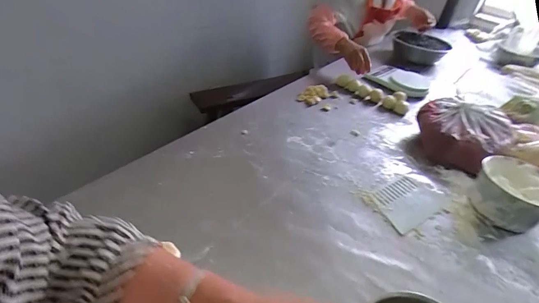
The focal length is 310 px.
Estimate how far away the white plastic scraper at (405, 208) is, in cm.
67.5
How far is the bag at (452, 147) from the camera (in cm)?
81.0
